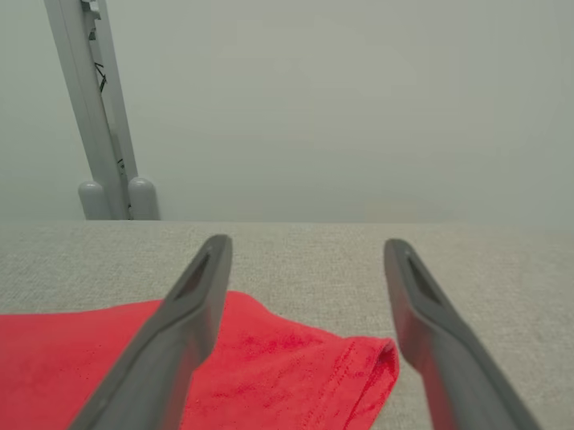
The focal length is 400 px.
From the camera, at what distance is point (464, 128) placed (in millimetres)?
587

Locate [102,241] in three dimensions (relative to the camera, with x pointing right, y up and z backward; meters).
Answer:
(-0.147, -0.021, -0.324)

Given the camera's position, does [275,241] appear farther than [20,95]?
No

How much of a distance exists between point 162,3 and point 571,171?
66.0 cm

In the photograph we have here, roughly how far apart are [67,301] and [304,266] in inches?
6.25

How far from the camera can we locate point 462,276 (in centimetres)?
29.6

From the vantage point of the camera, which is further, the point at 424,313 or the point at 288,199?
the point at 288,199

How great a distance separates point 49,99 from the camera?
0.549 m

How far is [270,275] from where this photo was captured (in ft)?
0.942

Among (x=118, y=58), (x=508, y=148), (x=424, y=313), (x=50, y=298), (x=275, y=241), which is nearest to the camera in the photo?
(x=424, y=313)

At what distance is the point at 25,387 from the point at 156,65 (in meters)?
0.451

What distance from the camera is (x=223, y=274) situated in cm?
9.8

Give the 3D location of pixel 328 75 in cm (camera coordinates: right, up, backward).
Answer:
(5.8, 19.4, -54.8)

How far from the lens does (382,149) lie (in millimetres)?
605

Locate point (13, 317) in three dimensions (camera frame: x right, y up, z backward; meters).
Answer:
(-0.160, -0.060, -0.237)

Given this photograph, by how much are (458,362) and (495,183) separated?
649 millimetres

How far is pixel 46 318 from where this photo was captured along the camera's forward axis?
0.768 feet

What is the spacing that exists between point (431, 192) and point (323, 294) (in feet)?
1.437

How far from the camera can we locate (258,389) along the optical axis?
0.646 feet

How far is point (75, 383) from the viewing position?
0.197m

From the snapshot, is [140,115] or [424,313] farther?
[140,115]

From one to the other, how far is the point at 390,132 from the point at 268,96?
0.618 feet

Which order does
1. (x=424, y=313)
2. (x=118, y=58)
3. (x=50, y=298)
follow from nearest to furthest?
(x=424, y=313) < (x=50, y=298) < (x=118, y=58)
